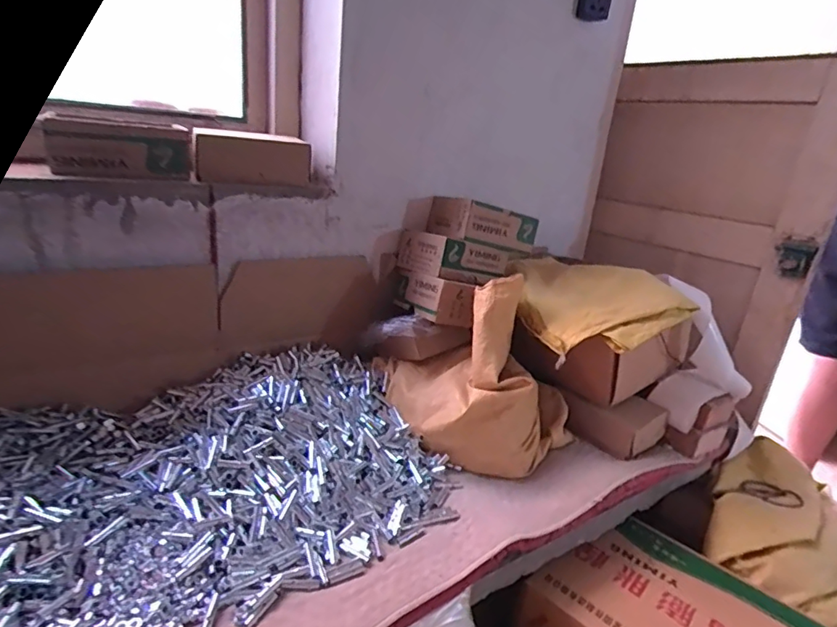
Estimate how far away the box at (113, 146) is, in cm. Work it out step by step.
Edges: (43, 143), (190, 151)
Actual size ≈ 20.0 cm
Apparent size = √((190 - 43)² + (151 - 143)²) = 147 px
Focal length ≈ 490 px
Distance from the camera = focal length · actual size / apparent size = 490 · 20.0 / 147 = 66.7 cm
